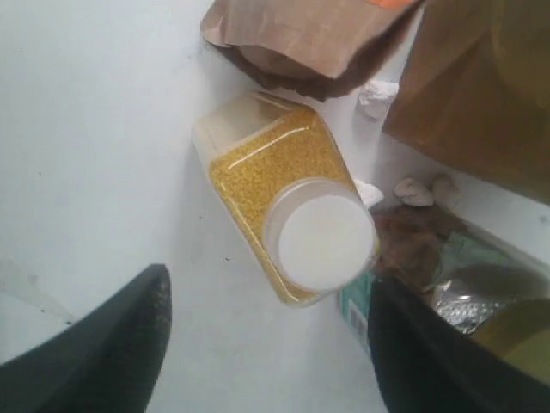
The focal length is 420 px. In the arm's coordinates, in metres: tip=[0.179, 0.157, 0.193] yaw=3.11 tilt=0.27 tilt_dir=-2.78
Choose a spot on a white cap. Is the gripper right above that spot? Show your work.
White cap: pixel (325, 240)
Where the gripper would land: (236, 232)
Gap right in the picture ≈ 0.027 m
Gap up in the picture ≈ 0.006 m
Picture right, in the arm's axes = (cos(yaw), sin(yaw)) = (cos(3.11), sin(3.11)) = (-1.000, 0.032)
Picture up, in the arm's axes = (-sin(yaw), cos(yaw)) = (-0.032, -1.000)
Move = gap right × picture right + gap up × picture up = 0.027 × (-1.000, 0.032) + 0.006 × (-0.032, -1.000) = (-0.027, -0.005) m
Target = tip + move = (0.179, 0.157) + (-0.027, -0.005) = (0.152, 0.152) m
Length of the move = √((-0.027)² + (-0.005)²) = 0.027 m
Lined up (within 0.02 m)? 0.027 ≥ 0.02, so no
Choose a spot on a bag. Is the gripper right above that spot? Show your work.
Bag: pixel (480, 95)
Where the gripper would land: (236, 232)
Gap right in the picture ≈ 0.146 m
Gap up in the picture ≈ 0.054 m
Picture right, in the arm's axes = (cos(yaw), sin(yaw)) = (cos(3.11), sin(3.11)) = (-1.000, 0.032)
Picture up, in the arm's axes = (-sin(yaw), cos(yaw)) = (-0.032, -1.000)
Move = gap right × picture right + gap up × picture up = 0.146 × (-1.000, 0.032) + 0.054 × (-0.032, -1.000) = (-0.148, -0.049) m
Target = tip + move = (0.179, 0.157) + (-0.148, -0.049) = (0.031, 0.108) m
Length of the move = √((-0.148)² + (-0.049)²) = 0.156 m
Lined up (within 0.02 m)? 0.156 ≥ 0.02, so no
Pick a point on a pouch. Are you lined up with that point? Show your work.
Pouch: pixel (301, 42)
Where the gripper would land: (236, 232)
Gap right in the picture ≈ 0.022 m
Gap up in the picture ≈ 0.074 m
Picture right, in the arm's axes = (cos(yaw), sin(yaw)) = (cos(3.11), sin(3.11)) = (-1.000, 0.032)
Picture up, in the arm's axes = (-sin(yaw), cos(yaw)) = (-0.032, -1.000)
Move = gap right × picture right + gap up × picture up = 0.022 × (-1.000, 0.032) + 0.074 × (-0.032, -1.000) = (-0.024, -0.073) m
Target = tip + move = (0.179, 0.157) + (-0.024, -0.073) = (0.155, 0.084) m
Length of the move = √((-0.024)² + (-0.073)²) = 0.077 m
Lined up (within 0.02 m)? 0.077 ≥ 0.02, so no
